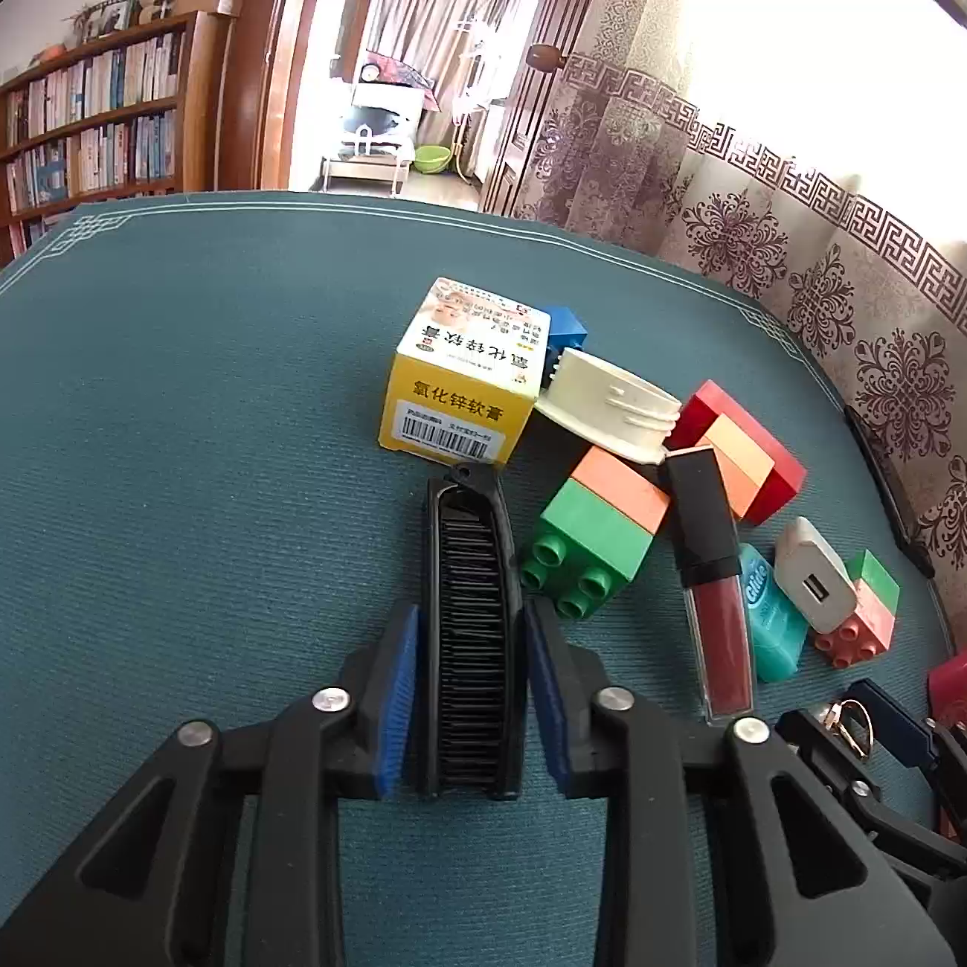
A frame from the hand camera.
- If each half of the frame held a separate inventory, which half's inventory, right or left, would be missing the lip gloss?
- left
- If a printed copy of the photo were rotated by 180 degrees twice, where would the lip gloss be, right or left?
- right
